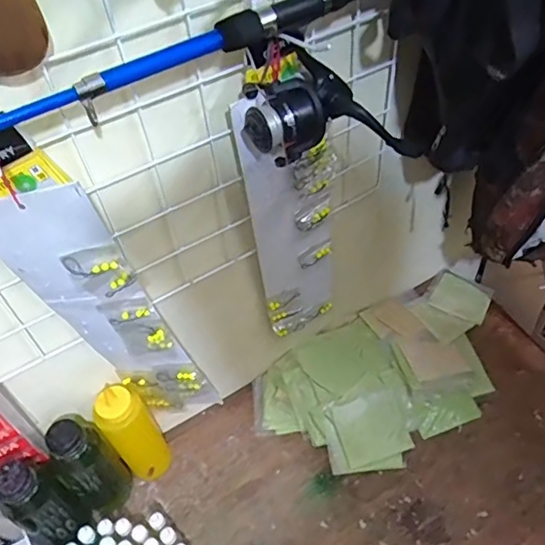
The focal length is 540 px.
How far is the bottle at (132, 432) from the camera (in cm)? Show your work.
Endpoints: (102, 389), (165, 472)
Physical size ~ 13.8 cm
Size in pixels = sqrt((165 - 102)**2 + (472 - 389)**2) = 104 px
Depth = focal length * physical size / size in pixels = 540 * 13.8 / 104 = 71.7 cm
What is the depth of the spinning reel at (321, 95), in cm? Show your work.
Endpoints: (269, 42), (419, 157)
Physical size ~ 16.6 cm
Size in pixels = sqrt((419 - 269)**2 + (157 - 42)**2) = 189 px
Depth = focal length * physical size / size in pixels = 540 * 16.6 / 189 = 47.4 cm
